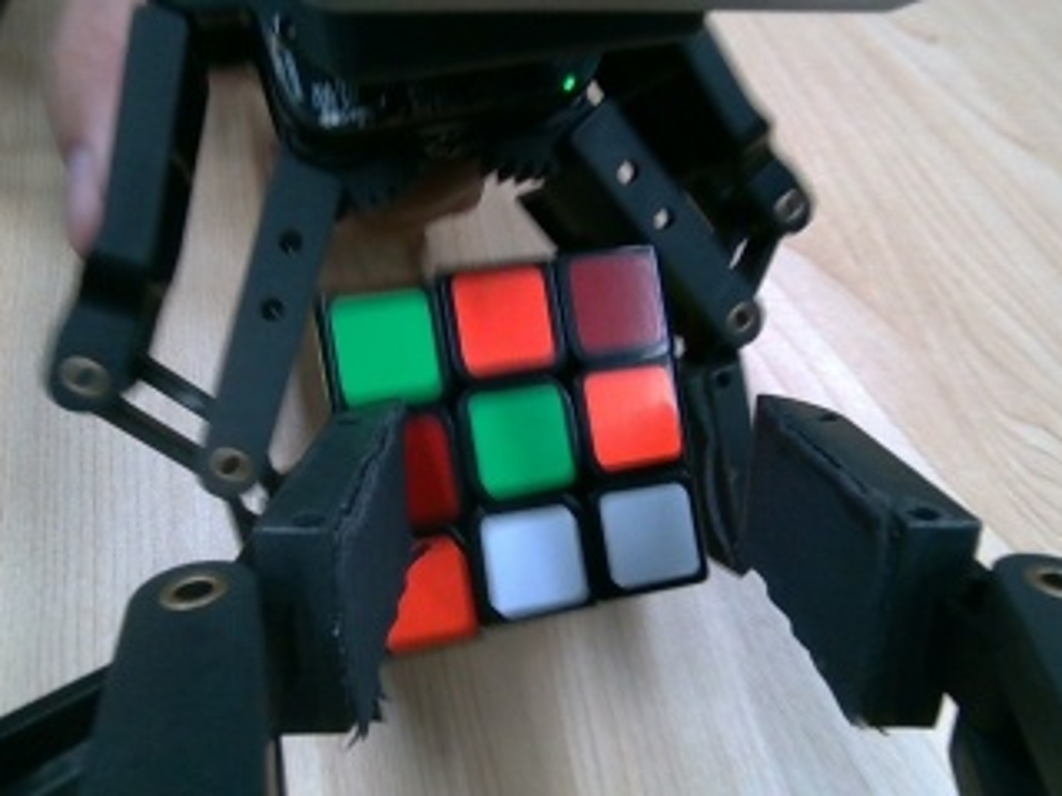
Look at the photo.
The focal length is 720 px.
Prompt: Find the cube. Give the pixel, then the depth in cm.
Response: [529, 449], 9.3 cm

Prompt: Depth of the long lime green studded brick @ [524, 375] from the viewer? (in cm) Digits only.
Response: no long lime green studded brick visible

